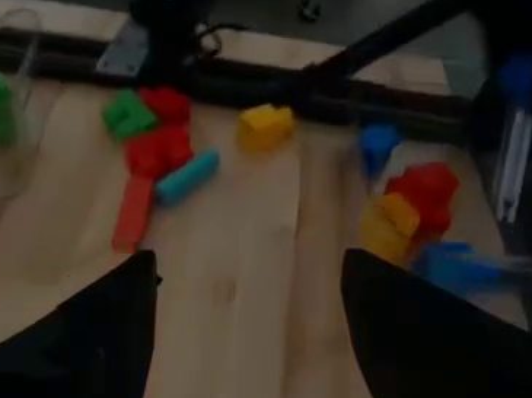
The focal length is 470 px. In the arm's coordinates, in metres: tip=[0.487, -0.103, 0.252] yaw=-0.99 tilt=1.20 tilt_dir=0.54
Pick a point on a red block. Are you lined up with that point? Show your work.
Red block: at (140, 187)
Spot straight below the gripper: below the picture
Error right in the picture ≈ -0.057 m
Error up in the picture ≈ 0.262 m
Picture right, in the arm's axes = (cos(yaw), sin(yaw)) = (cos(-0.99), sin(-0.99)) = (0.549, -0.836)
Picture up, in the arm's axes = (-sin(yaw), cos(yaw)) = (0.836, 0.549)
Move = error right * picture right + error up * picture up = -0.057 * (0.549, -0.836) + 0.262 * (0.836, 0.549) = (0.188, 0.191) m
Target = tip + move = (0.487, -0.103) + (0.188, 0.191) = (0.675, 0.088) m
Length of the move = sqrt(0.188^2 + 0.191^2) = 0.268 m
Lined up (within 0.02 m)? 0.268 >= 0.02, so no
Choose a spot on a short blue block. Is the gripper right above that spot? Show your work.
Short blue block: at (175, 187)
Spot straight below the gripper: below the picture
Error right in the picture ≈ -0.025 m
Error up in the picture ≈ 0.258 m
Picture right, in the arm's axes = (cos(yaw), sin(yaw)) = (cos(-0.99), sin(-0.99)) = (0.549, -0.836)
Picture up, in the arm's axes = (-sin(yaw), cos(yaw)) = (0.836, 0.549)
Move = error right * picture right + error up * picture up = -0.025 * (0.549, -0.836) + 0.258 * (0.836, 0.549) = (0.202, 0.163) m
Target = tip + move = (0.487, -0.103) + (0.202, 0.163) = (0.689, 0.060) m
Length of the move = sqrt(0.202^2 + 0.163^2) = 0.260 m
Lined up (within 0.02 m)? 0.260 >= 0.02, so no
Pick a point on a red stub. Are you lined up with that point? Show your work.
Red stub: at (169, 104)
Spot straight below the gripper: below the picture
Error right in the picture ≈ -0.038 m
Error up in the picture ≈ 0.371 m
Picture right, in the arm's axes = (cos(yaw), sin(yaw)) = (cos(-0.99), sin(-0.99)) = (0.549, -0.836)
Picture up, in the arm's axes = (-sin(yaw), cos(yaw)) = (0.836, 0.549)
Move = error right * picture right + error up * picture up = -0.038 * (0.549, -0.836) + 0.371 * (0.836, 0.549) = (0.289, 0.235) m
Target = tip + move = (0.487, -0.103) + (0.289, 0.235) = (0.776, 0.132) m
Length of the move = sqrt(0.289^2 + 0.235^2) = 0.372 m
Lined up (within 0.02 m)? 0.372 >= 0.02, so no
